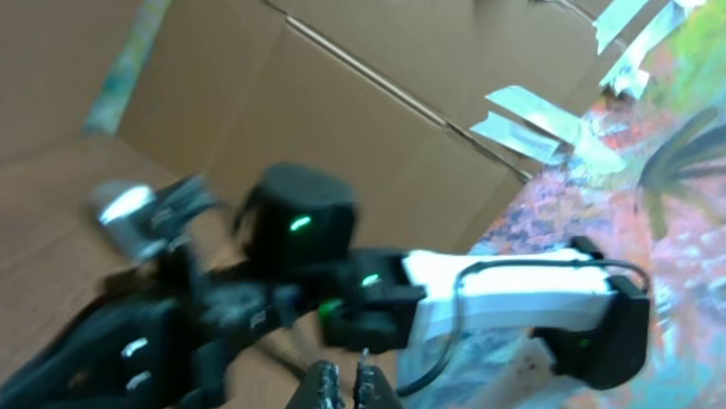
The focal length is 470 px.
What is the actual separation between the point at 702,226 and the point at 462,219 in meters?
0.523

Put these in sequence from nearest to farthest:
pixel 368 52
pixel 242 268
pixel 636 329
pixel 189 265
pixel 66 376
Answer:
1. pixel 66 376
2. pixel 189 265
3. pixel 242 268
4. pixel 636 329
5. pixel 368 52

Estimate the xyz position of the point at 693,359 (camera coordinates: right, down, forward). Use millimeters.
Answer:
(810, 381, 1133)

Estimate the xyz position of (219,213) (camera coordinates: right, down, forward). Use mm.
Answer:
(-319, 21, 1023)

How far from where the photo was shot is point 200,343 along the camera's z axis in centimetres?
26.5

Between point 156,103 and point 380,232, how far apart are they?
0.564m

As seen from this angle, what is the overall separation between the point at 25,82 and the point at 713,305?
1.456m

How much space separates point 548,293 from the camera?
1.311 ft

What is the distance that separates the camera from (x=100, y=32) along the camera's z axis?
827 millimetres

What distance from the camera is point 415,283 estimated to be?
366 millimetres

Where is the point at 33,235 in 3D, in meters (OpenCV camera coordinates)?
(-0.487, 0.045, 0.669)

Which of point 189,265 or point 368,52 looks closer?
point 189,265

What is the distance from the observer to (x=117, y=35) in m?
0.894

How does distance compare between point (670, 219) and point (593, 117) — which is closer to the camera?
point (593, 117)

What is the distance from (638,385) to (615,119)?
690 millimetres

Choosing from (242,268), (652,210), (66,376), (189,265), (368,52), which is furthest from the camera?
(652,210)

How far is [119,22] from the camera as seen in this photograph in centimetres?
86.6

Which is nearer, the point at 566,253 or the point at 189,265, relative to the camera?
the point at 189,265

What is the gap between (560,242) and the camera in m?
1.063

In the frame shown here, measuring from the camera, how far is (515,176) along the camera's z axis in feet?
3.291

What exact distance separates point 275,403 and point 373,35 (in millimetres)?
691

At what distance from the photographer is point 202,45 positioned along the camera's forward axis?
94.8 cm

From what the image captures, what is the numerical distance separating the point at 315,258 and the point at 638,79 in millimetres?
879
